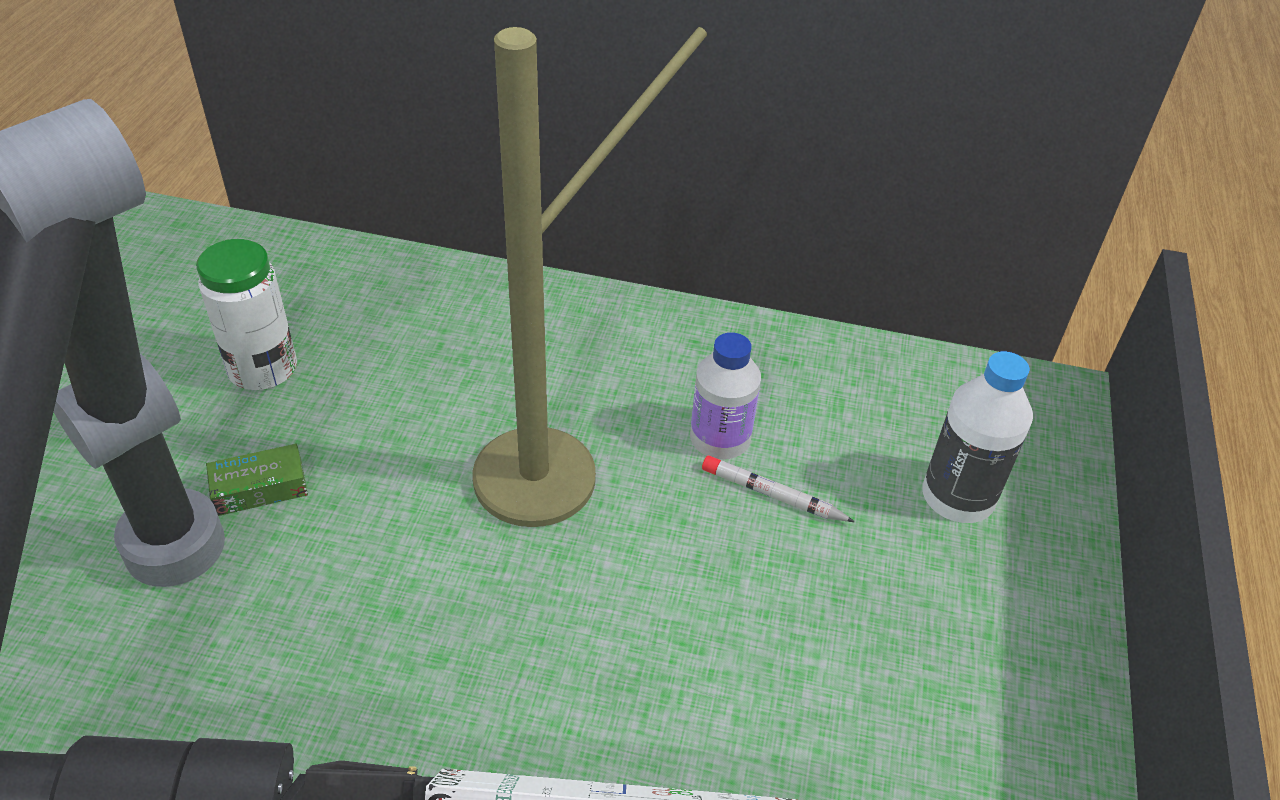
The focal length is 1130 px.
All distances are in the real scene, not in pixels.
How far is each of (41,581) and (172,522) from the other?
4.81 inches

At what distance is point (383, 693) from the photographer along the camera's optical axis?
31.55 inches

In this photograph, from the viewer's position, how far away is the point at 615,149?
4.373 ft

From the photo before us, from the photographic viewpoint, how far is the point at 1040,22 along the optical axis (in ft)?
3.639

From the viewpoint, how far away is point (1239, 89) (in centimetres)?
310.8

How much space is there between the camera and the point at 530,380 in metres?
0.838

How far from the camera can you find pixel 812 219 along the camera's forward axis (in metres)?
1.337

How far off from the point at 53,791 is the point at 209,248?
1.649 ft

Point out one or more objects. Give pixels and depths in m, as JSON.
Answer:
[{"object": "marker", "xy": [773, 489], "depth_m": 0.929}, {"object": "bottle", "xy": [979, 441], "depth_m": 0.860}]

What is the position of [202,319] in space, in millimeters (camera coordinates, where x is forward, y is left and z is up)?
(1060, 411, 76)

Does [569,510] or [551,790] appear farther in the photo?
[569,510]

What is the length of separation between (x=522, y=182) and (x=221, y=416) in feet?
1.381

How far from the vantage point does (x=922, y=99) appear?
119.6 centimetres

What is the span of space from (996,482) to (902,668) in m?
0.171

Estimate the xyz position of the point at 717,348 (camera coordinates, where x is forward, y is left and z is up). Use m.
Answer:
(0.901, -0.062, 0.041)

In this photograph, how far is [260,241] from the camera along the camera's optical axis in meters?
1.142

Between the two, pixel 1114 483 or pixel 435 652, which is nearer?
pixel 435 652

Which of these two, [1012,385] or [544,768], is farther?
[1012,385]
